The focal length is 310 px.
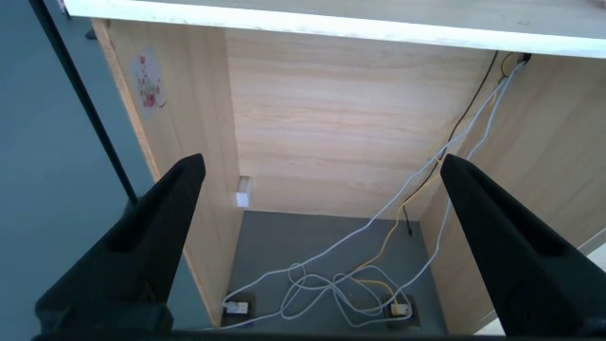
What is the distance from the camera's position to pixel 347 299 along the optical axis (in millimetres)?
1080

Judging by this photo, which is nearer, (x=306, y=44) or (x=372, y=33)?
(x=372, y=33)

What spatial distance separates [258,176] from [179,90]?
625 mm

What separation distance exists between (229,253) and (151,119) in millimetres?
687

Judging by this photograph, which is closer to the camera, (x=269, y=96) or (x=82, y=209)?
(x=269, y=96)

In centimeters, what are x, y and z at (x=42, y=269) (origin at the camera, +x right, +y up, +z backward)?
(-91.1, -30.7, -113.2)

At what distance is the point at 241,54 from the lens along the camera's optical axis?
32.00 inches

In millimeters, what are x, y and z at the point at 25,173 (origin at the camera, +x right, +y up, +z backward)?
(-1150, 32, -1336)

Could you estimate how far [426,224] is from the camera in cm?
122.5

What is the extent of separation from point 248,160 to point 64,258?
761mm

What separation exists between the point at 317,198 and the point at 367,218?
0.23 m

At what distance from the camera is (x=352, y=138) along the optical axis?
1.01 m

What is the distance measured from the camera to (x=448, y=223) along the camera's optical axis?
1.08 m

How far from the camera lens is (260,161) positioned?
1081 millimetres

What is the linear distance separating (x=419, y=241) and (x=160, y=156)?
104.4cm

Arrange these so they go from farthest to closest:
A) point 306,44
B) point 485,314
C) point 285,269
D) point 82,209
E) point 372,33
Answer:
point 82,209 > point 285,269 > point 485,314 > point 306,44 > point 372,33

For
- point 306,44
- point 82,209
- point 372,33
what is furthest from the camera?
point 82,209

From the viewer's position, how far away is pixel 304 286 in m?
1.10

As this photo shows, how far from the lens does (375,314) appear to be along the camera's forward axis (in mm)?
1058

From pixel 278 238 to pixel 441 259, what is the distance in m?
0.58

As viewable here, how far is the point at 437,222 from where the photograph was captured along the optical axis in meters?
1.14

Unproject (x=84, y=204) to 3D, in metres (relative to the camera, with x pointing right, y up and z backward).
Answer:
(-0.861, -0.090, -1.270)

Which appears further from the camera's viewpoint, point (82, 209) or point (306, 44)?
point (82, 209)
